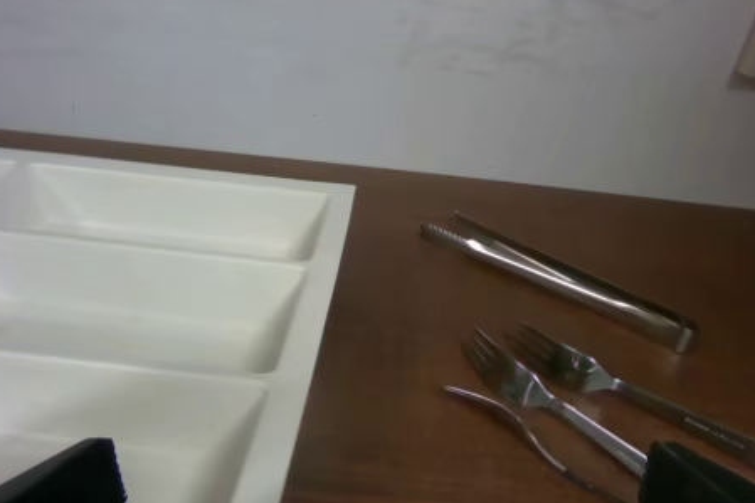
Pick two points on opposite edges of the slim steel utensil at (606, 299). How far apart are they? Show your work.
Real span ~ 19.2 cm
Edges: (464, 235), (694, 339)
Span in the image = sqrt((694 - 464)**2 + (339 - 235)**2) = 252 px
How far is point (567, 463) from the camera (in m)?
0.292
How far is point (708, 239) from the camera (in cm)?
54.1
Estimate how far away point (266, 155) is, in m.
0.614
